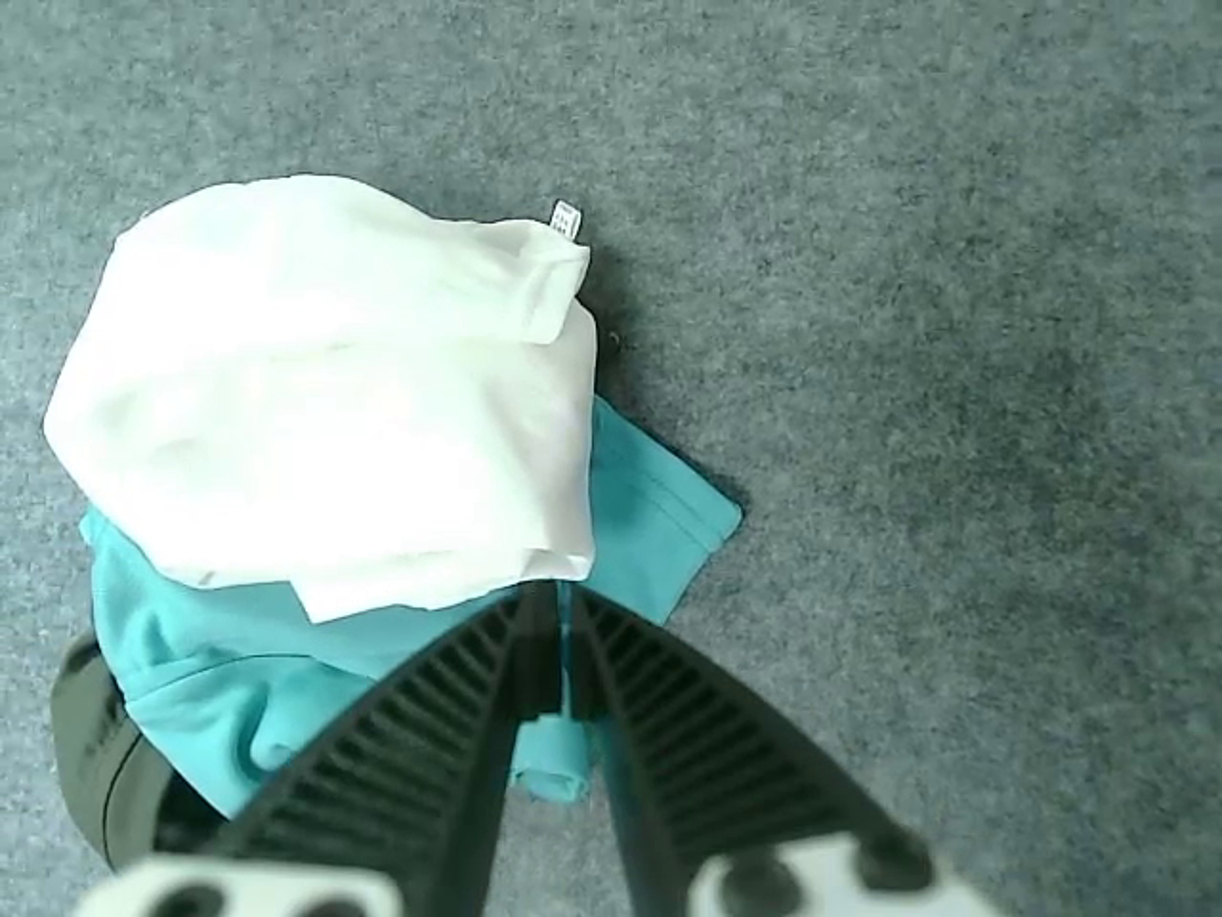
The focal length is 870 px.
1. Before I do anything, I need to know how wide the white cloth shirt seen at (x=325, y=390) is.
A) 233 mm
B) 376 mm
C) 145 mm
C
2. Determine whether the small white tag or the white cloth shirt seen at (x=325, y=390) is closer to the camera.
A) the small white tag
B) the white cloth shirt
B
